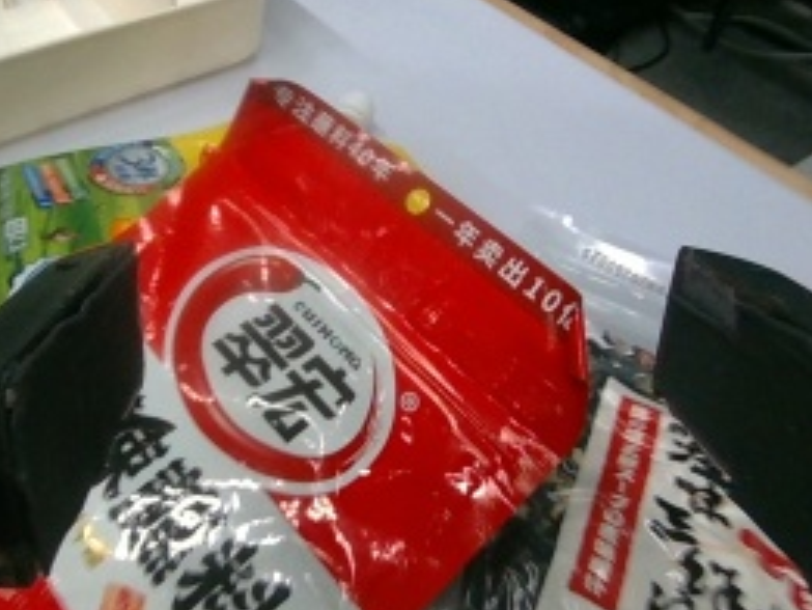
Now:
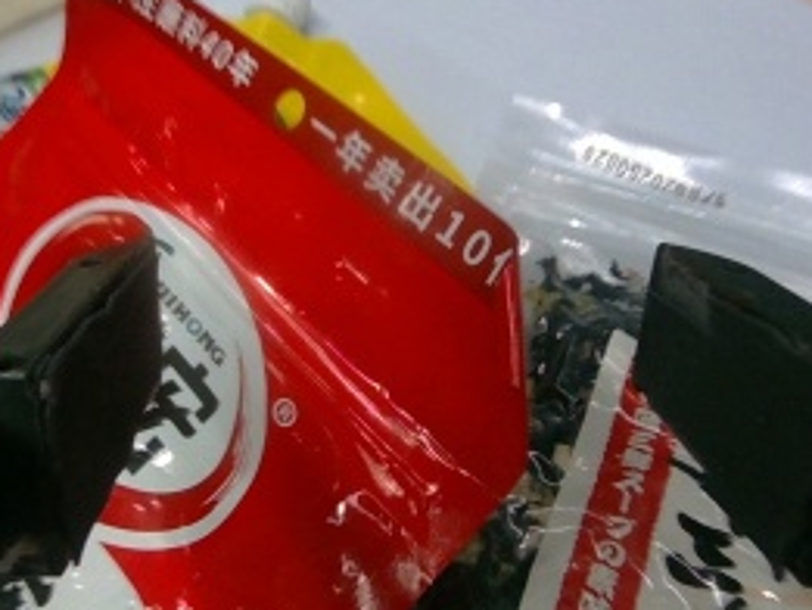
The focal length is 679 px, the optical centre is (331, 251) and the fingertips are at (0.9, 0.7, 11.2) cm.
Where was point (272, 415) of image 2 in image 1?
[399, 403]
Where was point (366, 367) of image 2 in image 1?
[471, 375]
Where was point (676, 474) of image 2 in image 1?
[654, 471]
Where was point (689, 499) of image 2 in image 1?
[662, 487]
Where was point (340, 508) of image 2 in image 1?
[449, 467]
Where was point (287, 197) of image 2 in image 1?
[414, 259]
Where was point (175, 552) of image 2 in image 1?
[321, 498]
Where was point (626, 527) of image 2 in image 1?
[623, 502]
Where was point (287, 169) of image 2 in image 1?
[415, 240]
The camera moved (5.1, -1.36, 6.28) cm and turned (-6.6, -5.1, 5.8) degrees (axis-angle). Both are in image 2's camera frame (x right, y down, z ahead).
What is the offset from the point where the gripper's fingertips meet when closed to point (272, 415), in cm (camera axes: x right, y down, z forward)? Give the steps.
Same point in image 1: (399, 403)
Lens distortion: small
With the camera's turn undone = (399, 403) rotated by (6.6, 5.1, -5.8) degrees = (470, 314)
Disparity in x = 470 − 272 = 198 px
Pixels from centre = 470 − 331 = 139 px
Depth = (focal length × move right − pixels from centre × move ahead) / disparity = (679 × 5.1 − 139 × 6.28) / 198 = (3462.9 − 872.92) / 198 = 2589.98 / 198 = 13.1 cm
Right of the camera = (x − centre x) × depth / focal length = (272 − 331) × 13.1 / 679 = -1.1 cm
Down from the camera = (y − centre y) × depth / focal length = (415 − 251) × 13.1 / 679 = 3.2 cm
From the fingertips = (right, down, depth) − fingertips = (-1.1, 3.2, 13.1) − (0.9, 0.7, 11.2) = (-2.0, 2.5, 1.9) cm
Is that point where the fingertips would close? no
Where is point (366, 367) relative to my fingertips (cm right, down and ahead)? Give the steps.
Same point in image 1: (471, 375)
Lens distortion: small
With the camera's turn undone = (471, 375) rotated by (6.6, 5.1, -5.8) degrees = (541, 280)
Disparity in x = 541 − 366 = 175 px
Pixels from centre = 541 − 331 = 210 px
Depth = (focal length × move right − pixels from centre × move ahead) / disparity = (679 × 5.1 − 210 × 6.28) / 175 = (3462.9 − 1318.8) / 175 = 2144.1 / 175 = 12.3 cm
Right of the camera = (x − centre x) × depth / focal length = (366 − 331) × 12.3 / 679 = 0.6 cm
Down from the camera = (y − centre y) × depth / focal length = (367 − 251) × 12.3 / 679 = 2.1 cm
From the fingertips = (right, down, depth) − fingertips = (0.6, 2.1, 12.3) − (0.9, 0.7, 11.2) = (-0.3, 1.4, 1.1) cm
Is that point where the fingertips would close? maybe
